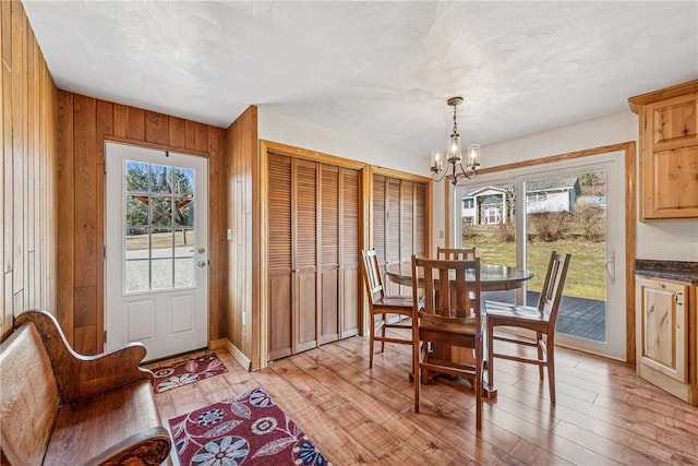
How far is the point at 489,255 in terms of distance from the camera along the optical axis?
375 centimetres

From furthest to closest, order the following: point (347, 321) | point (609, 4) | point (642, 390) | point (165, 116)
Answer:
1. point (347, 321)
2. point (165, 116)
3. point (642, 390)
4. point (609, 4)

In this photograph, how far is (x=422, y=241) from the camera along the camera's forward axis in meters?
4.22

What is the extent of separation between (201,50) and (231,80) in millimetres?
354

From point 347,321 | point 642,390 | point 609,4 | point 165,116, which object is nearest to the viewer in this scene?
point 609,4

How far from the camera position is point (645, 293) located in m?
2.36

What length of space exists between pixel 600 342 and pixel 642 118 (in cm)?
208

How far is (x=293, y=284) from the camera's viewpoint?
9.47 feet

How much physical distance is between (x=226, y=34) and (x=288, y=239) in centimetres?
172

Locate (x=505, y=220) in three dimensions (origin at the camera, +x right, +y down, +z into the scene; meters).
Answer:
(1.96, -0.15, 3.59)

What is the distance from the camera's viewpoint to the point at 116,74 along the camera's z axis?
2.04m

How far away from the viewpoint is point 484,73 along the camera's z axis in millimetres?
2035

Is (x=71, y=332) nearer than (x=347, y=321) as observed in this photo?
Yes

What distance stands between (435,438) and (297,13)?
2480mm

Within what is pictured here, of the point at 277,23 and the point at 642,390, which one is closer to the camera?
the point at 277,23

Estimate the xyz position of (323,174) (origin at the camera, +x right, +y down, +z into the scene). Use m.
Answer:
(-0.28, -0.64, 3.12)

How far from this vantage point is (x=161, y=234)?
2746 millimetres

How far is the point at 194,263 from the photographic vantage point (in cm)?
291

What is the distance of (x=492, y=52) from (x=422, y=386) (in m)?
2.41

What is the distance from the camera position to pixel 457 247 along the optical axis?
13.5ft

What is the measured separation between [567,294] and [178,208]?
4.19 metres

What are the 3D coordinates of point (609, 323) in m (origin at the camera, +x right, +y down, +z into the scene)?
(2.54, 0.88, 2.80)

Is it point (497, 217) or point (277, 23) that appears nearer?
point (277, 23)
